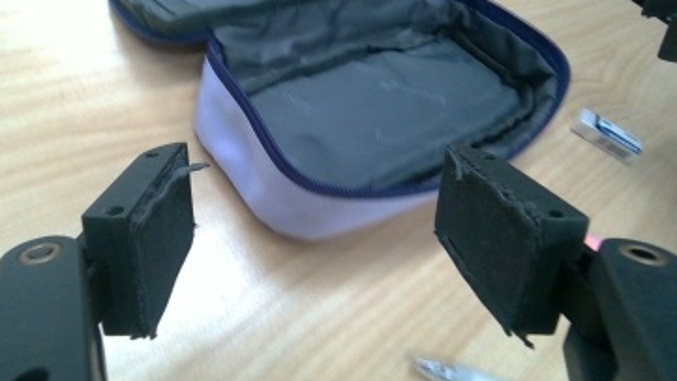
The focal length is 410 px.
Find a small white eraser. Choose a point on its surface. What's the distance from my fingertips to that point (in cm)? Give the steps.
Where the fingertips would meet: at (308, 160), depth ≈ 10.8 cm
Small white eraser: at (610, 134), depth ≈ 27.8 cm
Forward = object depth − fingertip depth = 27.8 − 10.8 = 17.0 cm
Right of the fingertips ≈ 21.6 cm
Down from the fingertips ≈ -2.6 cm
Distance = √(forward² + right² + down²) = √(17.0² + 21.6² + (-2.6)²) = 27.6 cm
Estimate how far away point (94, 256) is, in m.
0.069
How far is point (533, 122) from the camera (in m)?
0.226
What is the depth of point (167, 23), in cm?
20.6
